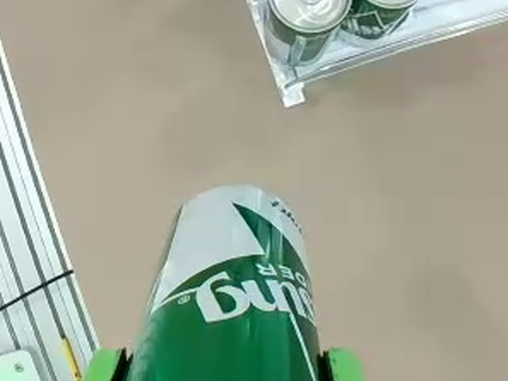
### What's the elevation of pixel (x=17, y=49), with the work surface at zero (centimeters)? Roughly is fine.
0 cm

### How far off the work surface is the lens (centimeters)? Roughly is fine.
51 cm

